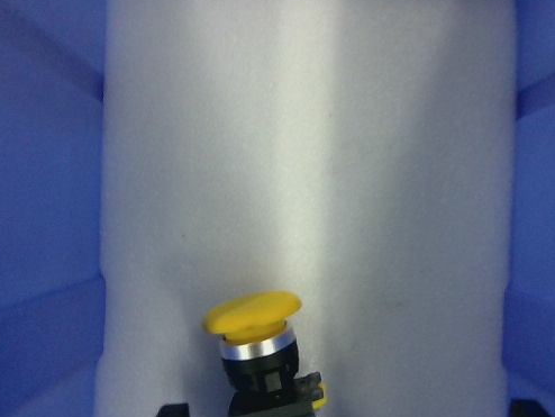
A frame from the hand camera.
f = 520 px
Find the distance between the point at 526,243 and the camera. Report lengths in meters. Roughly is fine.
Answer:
It's 0.21 m away.
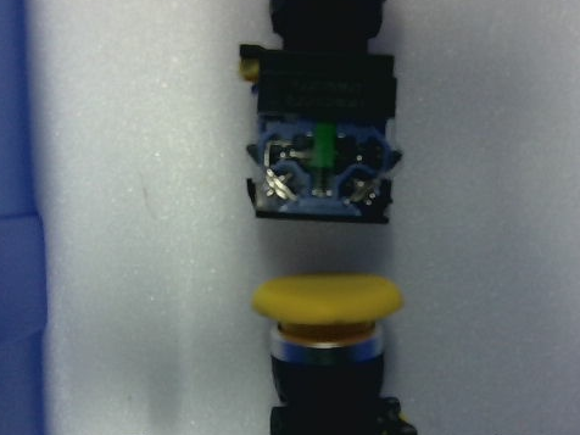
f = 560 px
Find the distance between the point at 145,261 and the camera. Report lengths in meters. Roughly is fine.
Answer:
It's 0.16 m away.
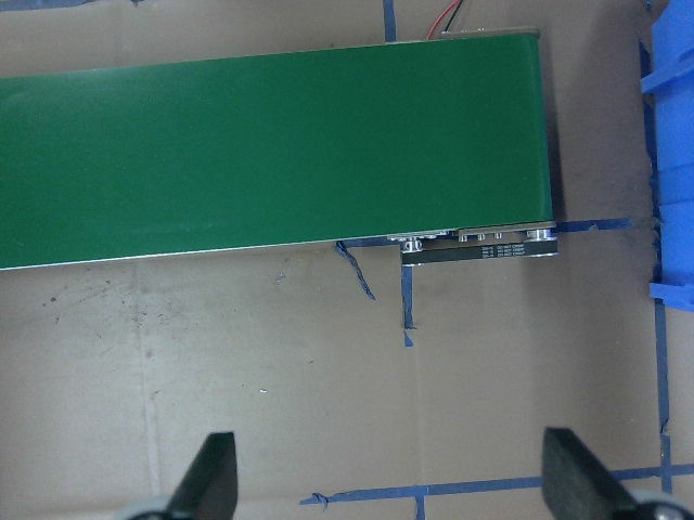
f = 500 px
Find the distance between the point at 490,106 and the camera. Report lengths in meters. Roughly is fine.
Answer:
It's 0.40 m away.
